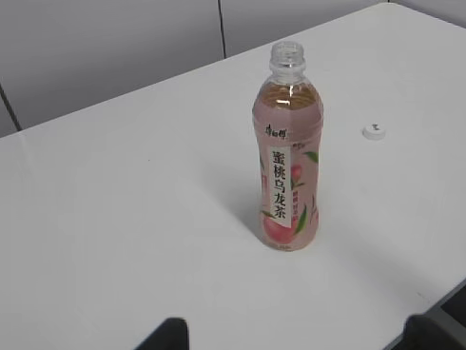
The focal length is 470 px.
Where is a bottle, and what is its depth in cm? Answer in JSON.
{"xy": [288, 108], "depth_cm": 38.3}
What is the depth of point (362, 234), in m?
0.514
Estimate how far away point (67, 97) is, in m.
0.810
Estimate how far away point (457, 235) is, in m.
0.510
